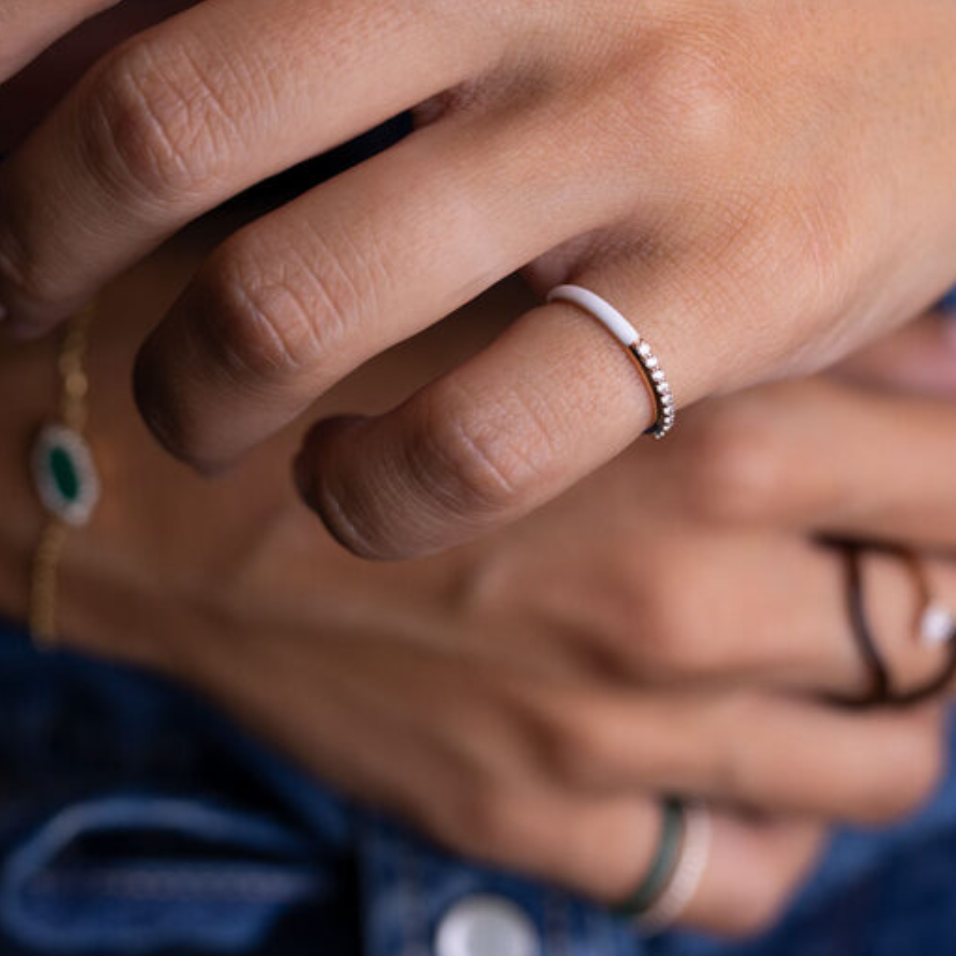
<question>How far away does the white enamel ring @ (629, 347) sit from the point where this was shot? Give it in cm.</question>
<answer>20.3 cm</answer>
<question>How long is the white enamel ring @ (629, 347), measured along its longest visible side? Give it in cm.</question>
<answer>1.6 cm</answer>
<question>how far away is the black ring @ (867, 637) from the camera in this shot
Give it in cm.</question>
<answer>26.6 cm</answer>
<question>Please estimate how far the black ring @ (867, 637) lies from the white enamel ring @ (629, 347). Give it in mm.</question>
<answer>80 mm</answer>
